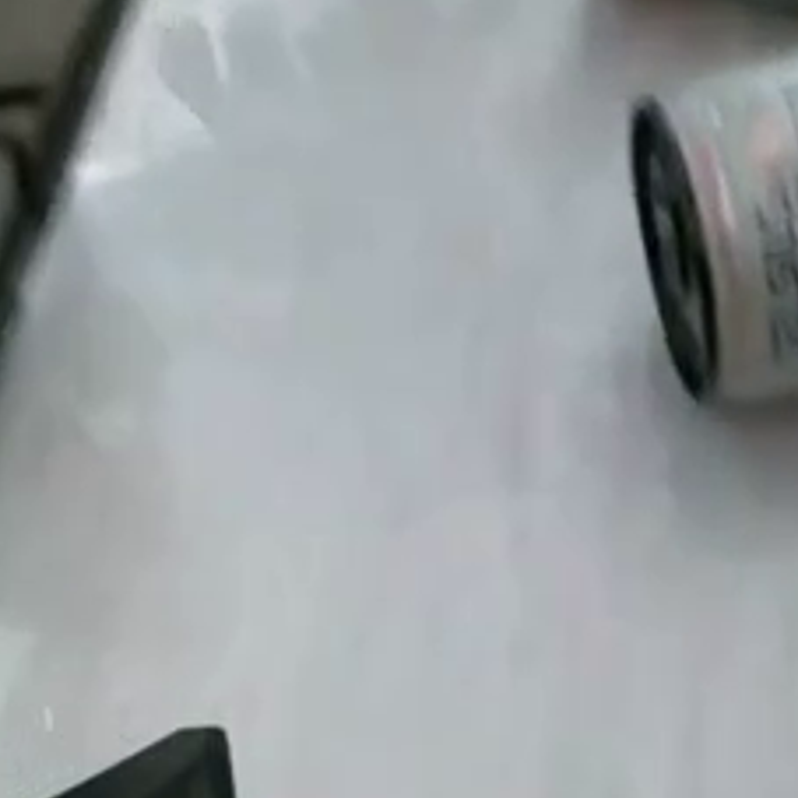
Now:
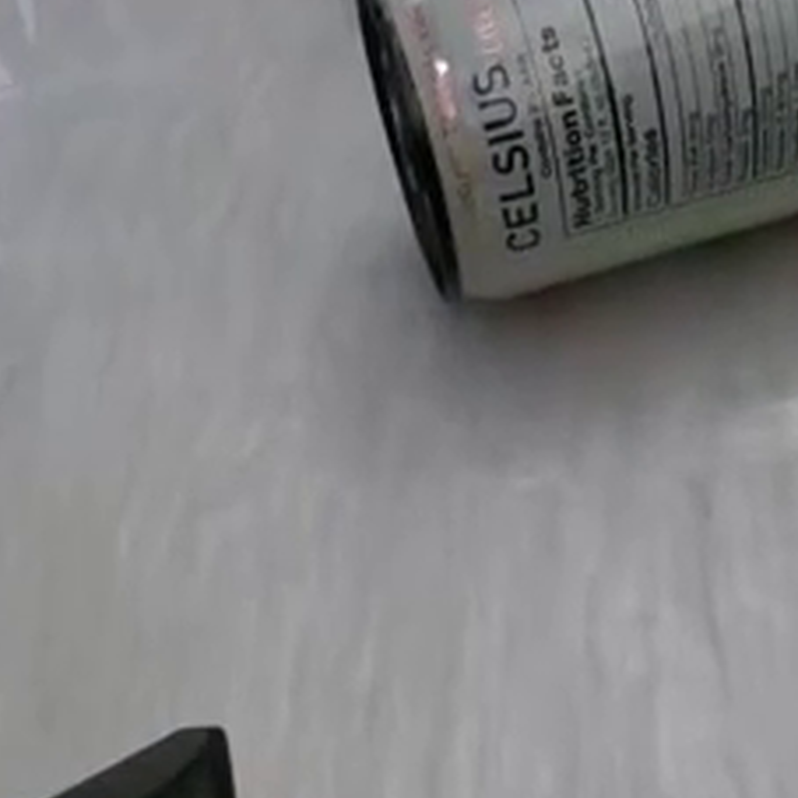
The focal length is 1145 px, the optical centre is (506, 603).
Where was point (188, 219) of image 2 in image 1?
[443, 308]
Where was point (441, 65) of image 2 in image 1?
[725, 190]
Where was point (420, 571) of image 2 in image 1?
[662, 660]
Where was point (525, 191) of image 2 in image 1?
[795, 307]
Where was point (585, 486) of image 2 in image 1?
out of view
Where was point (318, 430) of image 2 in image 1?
[564, 517]
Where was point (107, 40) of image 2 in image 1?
[369, 136]
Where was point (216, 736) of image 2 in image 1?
on the gripper
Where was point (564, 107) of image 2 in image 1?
out of view
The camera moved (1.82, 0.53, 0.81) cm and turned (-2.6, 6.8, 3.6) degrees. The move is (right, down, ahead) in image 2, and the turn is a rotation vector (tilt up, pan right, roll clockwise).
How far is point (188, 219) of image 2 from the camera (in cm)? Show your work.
Same point in image 1: (443, 308)
Lens distortion: small
Without the rotation = (443, 308) rotated by (2.6, -6.8, -3.6) degrees = (283, 256)
Disparity in x = 283 - 188 = 95 px
Pixels from centre = 283 - 506 = -223 px
Depth = (focal length * move right - pixels from centre * move ahead) / disparity = (1145 * 1.82 - (-223) * 0.81) / 95 = (2083.9 - (-180.63)) / 95 = 2264.53 / 95 = 23.8 cm
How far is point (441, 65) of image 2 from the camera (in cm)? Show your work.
Same point in image 1: (725, 190)
Lens distortion: small
Without the rotation = (725, 190) rotated by (2.6, -6.8, -3.6) degrees = (561, 128)
Disparity in x = 561 - 441 = 120 px
Pixels from centre = 561 - 506 = 55 px
Depth = (focal length * move right - pixels from centre * move ahead) / disparity = (1145 * 1.82 - 55 * 0.81) / 120 = (2083.9 - 44.55) / 120 = 2039.35 / 120 = 17.0 cm
